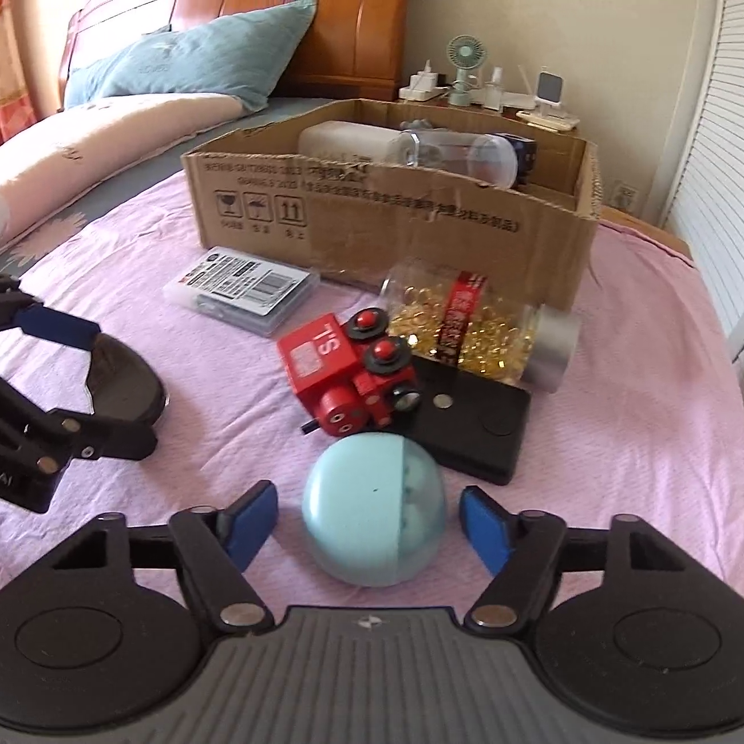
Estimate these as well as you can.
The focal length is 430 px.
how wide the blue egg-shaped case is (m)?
0.045 m
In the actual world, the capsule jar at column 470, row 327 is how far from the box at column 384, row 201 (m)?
0.081 m
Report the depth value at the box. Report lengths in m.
0.203 m
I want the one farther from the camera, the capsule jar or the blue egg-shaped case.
The capsule jar
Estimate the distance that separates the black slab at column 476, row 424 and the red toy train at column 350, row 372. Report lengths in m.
0.059 m
